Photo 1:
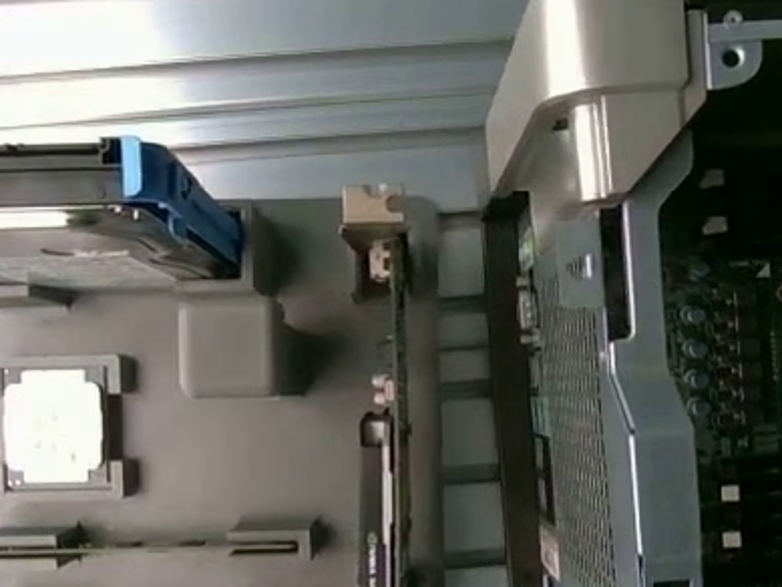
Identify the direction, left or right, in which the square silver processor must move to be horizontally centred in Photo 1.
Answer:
right
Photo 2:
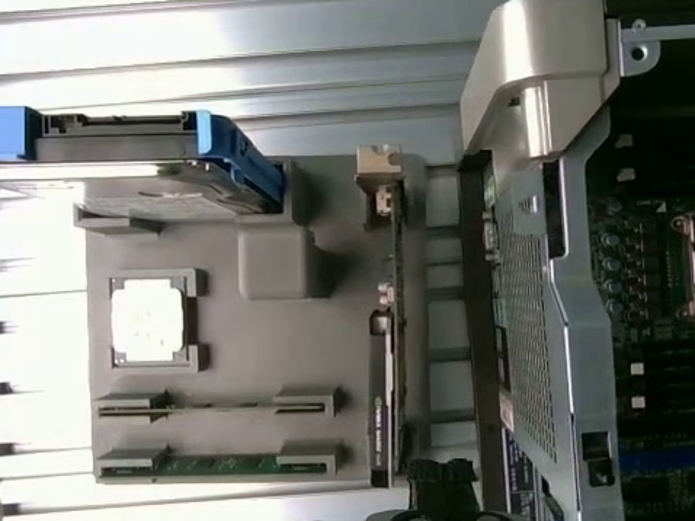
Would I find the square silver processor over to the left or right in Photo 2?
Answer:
left
